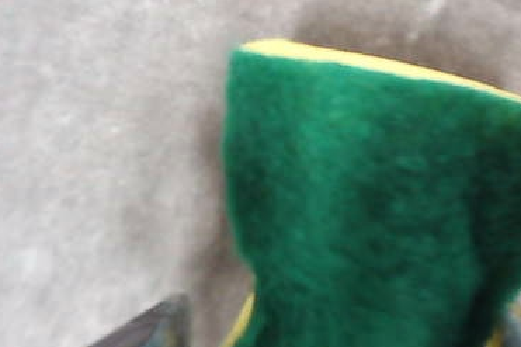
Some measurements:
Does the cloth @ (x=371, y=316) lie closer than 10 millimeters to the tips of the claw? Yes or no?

No.

